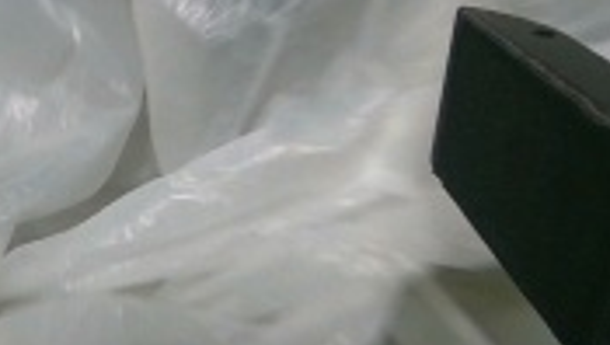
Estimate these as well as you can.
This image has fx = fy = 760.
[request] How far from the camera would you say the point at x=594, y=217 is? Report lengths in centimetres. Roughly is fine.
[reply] 9 centimetres.
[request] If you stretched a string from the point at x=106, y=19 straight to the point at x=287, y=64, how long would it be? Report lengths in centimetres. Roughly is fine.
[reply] 7 centimetres.
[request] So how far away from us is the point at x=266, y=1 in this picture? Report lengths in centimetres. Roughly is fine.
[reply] 29 centimetres.
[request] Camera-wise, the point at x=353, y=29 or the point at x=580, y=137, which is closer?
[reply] The point at x=580, y=137.
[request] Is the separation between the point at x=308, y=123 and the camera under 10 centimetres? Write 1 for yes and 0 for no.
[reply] 0
